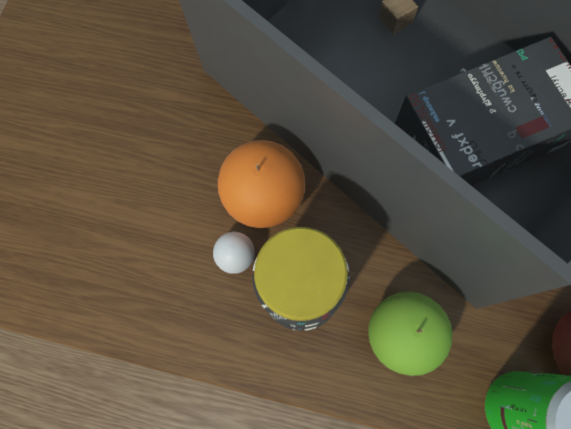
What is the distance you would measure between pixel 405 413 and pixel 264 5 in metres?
0.437

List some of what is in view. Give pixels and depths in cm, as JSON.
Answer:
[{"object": "box", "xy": [494, 113], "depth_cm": 43.8}, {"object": "ball", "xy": [234, 252], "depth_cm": 44.2}, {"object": "jar", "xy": [301, 278], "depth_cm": 35.7}]

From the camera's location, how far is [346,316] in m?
0.462

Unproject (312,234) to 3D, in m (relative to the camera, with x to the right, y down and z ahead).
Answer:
(0.021, 0.015, 0.365)

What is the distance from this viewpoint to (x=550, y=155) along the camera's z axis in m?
0.496

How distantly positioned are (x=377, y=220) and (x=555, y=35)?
25.5 centimetres

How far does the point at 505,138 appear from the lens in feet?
1.412

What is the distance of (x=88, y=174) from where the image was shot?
0.511m

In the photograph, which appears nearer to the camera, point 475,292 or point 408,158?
point 408,158

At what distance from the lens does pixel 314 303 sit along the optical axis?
1.152 ft

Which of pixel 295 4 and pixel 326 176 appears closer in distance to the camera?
pixel 326 176

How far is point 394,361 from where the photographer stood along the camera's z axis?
0.399m

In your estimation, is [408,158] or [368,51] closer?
[408,158]

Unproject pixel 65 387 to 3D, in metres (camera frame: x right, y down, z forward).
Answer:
(-0.476, 0.373, 1.042)

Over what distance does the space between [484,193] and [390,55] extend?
183 mm

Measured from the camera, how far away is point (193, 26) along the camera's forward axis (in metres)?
0.457

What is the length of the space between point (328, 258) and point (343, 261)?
0.011m

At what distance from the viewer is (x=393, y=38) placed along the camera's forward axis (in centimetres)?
54.0
